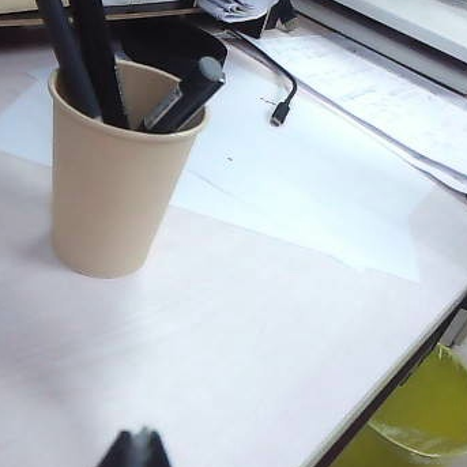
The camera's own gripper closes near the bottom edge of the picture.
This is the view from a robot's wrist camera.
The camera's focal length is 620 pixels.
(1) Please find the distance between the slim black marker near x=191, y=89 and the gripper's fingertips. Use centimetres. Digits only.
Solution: 18.2
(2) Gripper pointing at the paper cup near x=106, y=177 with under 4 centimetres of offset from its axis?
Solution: No.
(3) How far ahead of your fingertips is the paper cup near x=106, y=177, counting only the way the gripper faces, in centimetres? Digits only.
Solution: 18.1
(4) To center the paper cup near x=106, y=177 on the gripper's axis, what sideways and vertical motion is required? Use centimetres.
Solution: left by 3.5, down by 4.4
